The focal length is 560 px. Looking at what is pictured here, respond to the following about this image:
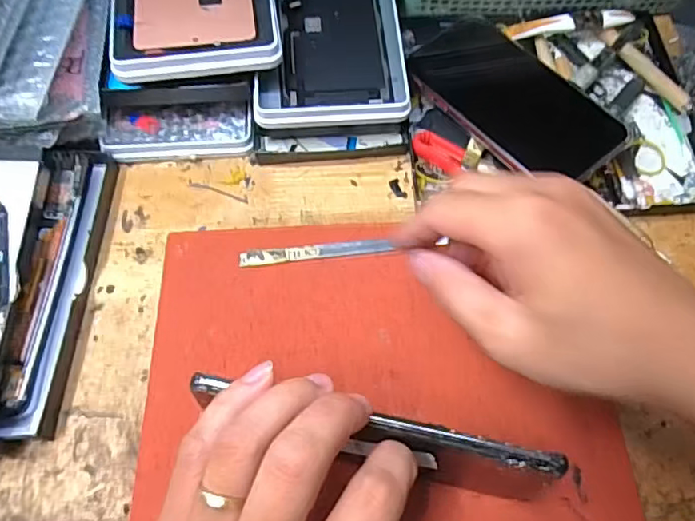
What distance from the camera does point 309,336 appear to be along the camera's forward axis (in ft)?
1.064

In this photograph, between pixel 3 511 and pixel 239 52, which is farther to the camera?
pixel 239 52

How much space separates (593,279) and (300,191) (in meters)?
0.213

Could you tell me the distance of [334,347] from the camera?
1.053ft

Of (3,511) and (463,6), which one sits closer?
(3,511)

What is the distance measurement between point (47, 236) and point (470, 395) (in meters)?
0.256

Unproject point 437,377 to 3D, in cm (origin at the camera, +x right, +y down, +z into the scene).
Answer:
(5.0, 6.4, 31.0)

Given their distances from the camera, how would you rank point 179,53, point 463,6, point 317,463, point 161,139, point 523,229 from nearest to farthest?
point 317,463 < point 523,229 < point 179,53 < point 161,139 < point 463,6

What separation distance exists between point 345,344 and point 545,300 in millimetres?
138

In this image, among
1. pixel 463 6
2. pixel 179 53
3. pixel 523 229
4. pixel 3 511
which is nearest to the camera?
pixel 523 229

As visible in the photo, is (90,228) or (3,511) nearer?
(3,511)

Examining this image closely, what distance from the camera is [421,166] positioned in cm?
36.4

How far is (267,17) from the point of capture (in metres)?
0.337

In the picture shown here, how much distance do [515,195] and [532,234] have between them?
0.020m

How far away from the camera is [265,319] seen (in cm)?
32.9

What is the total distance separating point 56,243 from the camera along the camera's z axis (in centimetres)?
33.7

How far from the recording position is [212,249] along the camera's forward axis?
34.6cm

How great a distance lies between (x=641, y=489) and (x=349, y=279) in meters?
0.191

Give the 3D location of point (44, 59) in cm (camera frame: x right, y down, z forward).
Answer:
(-17.1, -11.5, 32.6)

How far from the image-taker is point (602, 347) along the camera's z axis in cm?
20.3

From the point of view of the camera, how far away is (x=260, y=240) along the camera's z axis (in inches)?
13.63

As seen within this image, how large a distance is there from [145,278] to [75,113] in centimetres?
10.4

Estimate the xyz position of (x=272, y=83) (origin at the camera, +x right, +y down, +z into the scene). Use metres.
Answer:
(-0.048, -0.115, 0.362)
